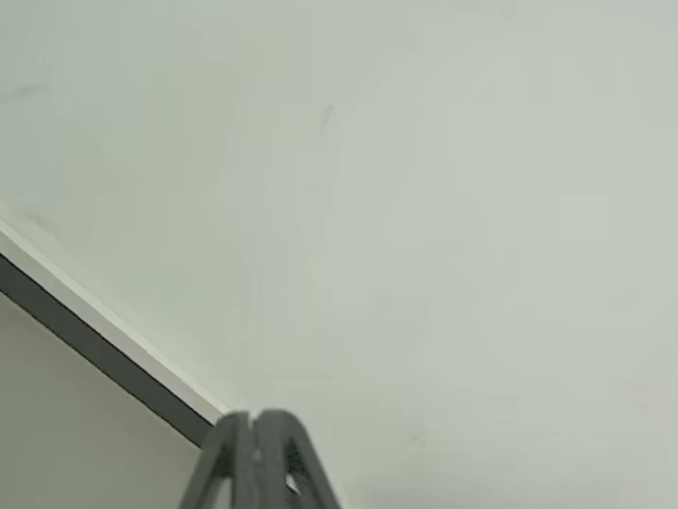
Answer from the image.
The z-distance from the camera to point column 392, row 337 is 30 in.
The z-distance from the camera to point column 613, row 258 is 28 in.
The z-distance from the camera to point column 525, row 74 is 25 in.
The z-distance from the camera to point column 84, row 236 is 28 in.
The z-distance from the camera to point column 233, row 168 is 27 in.
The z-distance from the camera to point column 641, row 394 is 31 in.
